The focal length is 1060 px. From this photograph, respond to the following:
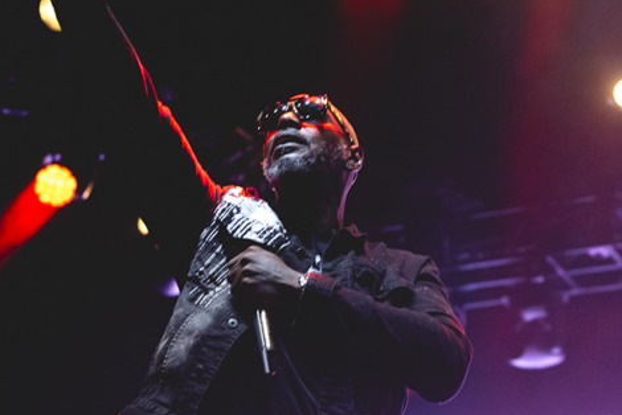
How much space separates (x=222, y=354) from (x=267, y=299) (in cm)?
14

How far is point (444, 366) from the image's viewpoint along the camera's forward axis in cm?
170

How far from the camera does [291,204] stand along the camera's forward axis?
206 cm

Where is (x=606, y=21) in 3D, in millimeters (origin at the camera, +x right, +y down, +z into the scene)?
(1691, -1064, 6071)

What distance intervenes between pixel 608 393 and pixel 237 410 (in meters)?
4.84

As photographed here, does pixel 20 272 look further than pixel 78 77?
Yes

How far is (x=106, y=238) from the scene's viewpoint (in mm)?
6028

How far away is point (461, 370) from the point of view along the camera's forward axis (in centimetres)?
174

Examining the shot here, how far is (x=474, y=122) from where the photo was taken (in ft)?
21.4

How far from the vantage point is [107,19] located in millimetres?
1821

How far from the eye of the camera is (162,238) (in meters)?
1.92

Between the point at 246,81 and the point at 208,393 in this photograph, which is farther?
the point at 246,81

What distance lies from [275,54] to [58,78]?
1473 millimetres

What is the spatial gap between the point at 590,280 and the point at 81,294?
309 centimetres

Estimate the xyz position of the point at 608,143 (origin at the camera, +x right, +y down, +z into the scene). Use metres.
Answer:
(1.81, -0.39, 6.47)

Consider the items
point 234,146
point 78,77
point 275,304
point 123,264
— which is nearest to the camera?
point 275,304

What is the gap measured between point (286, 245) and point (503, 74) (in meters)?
4.75

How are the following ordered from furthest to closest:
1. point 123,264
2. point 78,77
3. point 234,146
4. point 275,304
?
point 123,264 → point 234,146 → point 78,77 → point 275,304

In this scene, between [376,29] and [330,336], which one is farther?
[376,29]

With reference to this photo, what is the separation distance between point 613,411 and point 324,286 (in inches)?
190

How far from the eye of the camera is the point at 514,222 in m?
6.07

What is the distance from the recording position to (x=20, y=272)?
6.35 m

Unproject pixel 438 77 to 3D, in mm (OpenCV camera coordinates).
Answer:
(767, -784, 6362)
